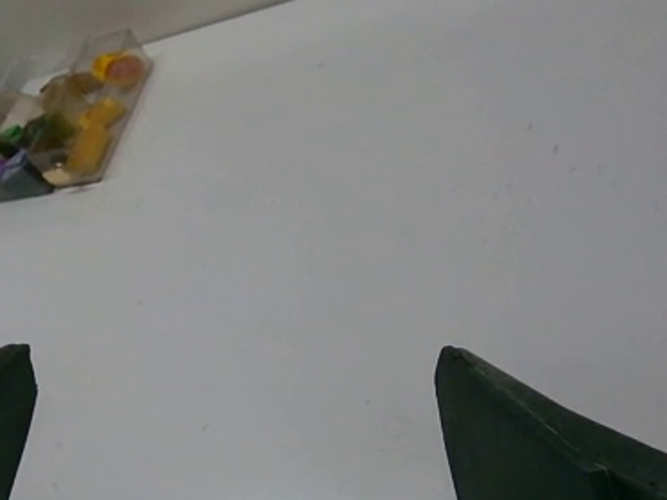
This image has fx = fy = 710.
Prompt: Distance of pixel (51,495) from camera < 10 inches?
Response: No

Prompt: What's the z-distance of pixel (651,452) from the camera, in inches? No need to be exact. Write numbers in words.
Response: Four inches

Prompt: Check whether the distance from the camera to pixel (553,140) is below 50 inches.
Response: Yes

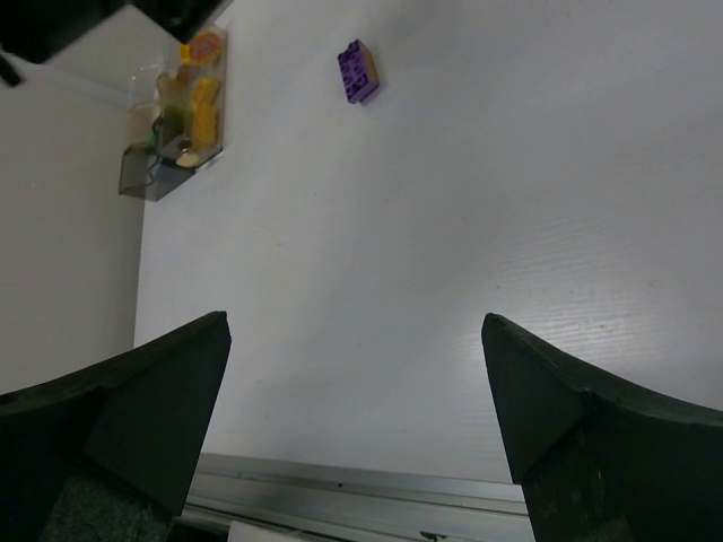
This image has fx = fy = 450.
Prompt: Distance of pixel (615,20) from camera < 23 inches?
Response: Yes

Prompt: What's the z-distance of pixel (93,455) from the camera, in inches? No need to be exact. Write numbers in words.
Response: Three inches

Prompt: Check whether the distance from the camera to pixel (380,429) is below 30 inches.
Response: Yes

